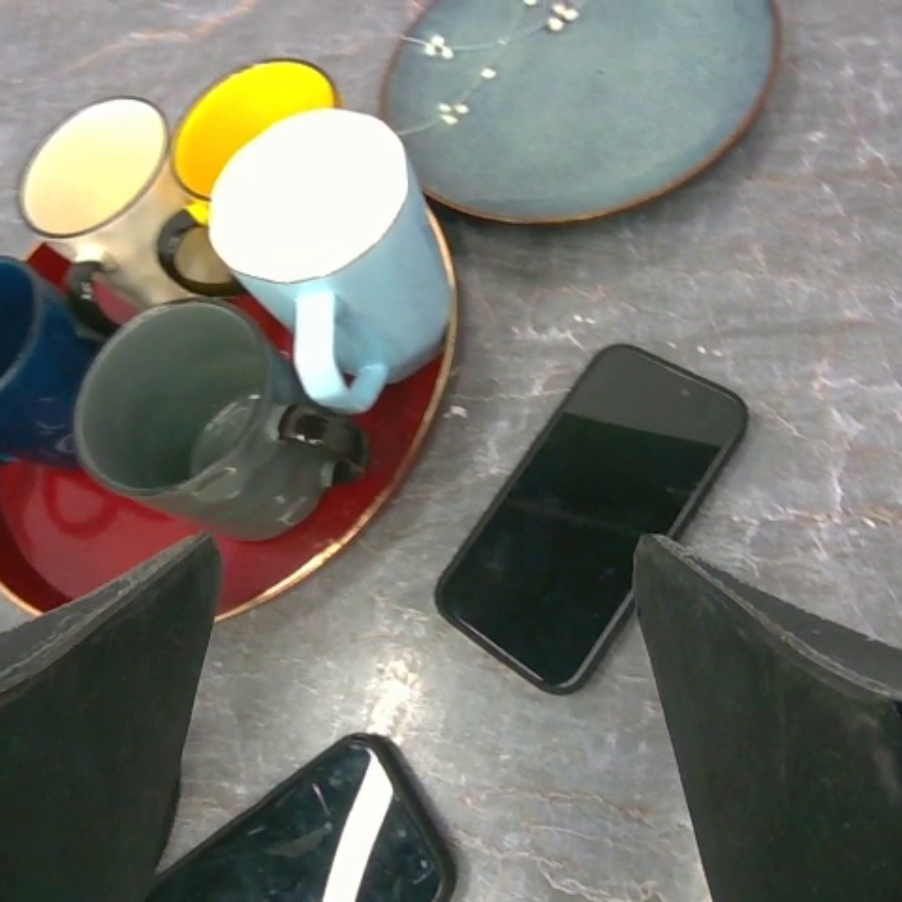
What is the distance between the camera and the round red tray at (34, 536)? around 39.9 cm
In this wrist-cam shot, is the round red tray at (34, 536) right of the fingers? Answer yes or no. no
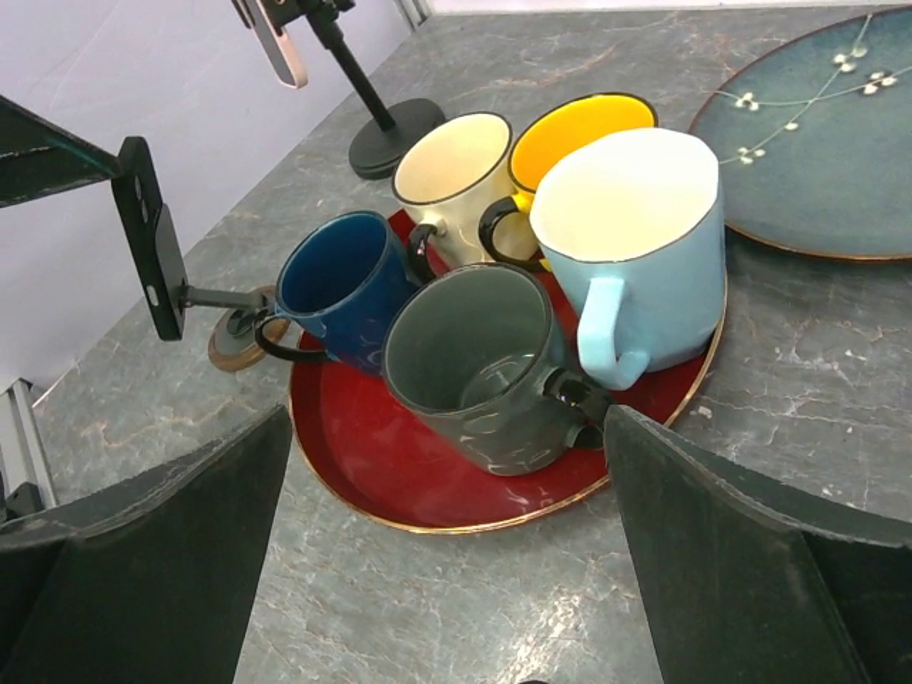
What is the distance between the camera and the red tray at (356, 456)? around 37.1 cm
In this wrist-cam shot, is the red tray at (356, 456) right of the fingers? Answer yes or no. no
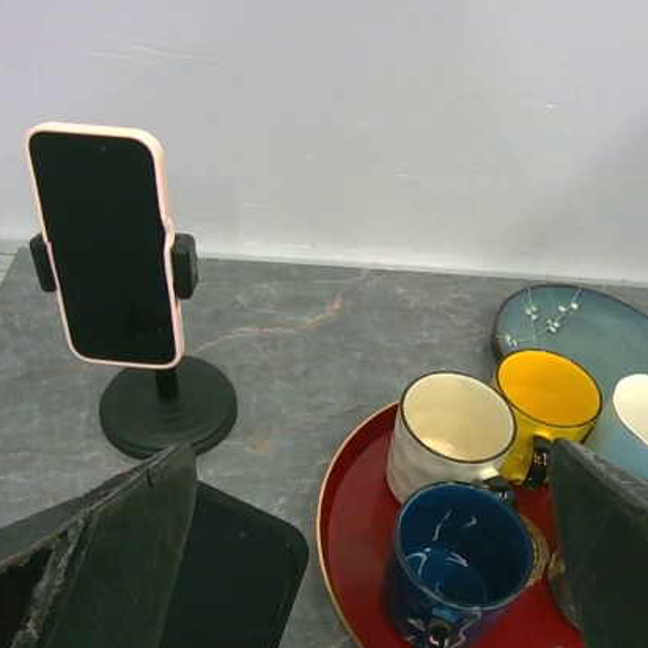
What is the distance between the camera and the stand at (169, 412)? around 50.7 cm
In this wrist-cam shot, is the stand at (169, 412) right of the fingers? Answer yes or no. no
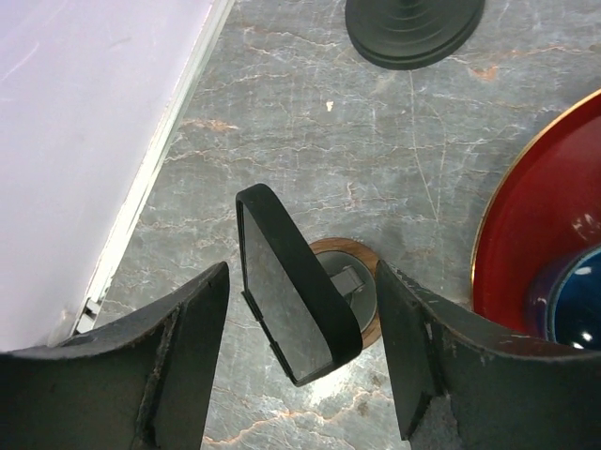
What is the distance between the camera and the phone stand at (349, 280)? around 28.5 cm
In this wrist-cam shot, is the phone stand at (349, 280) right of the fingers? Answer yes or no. yes
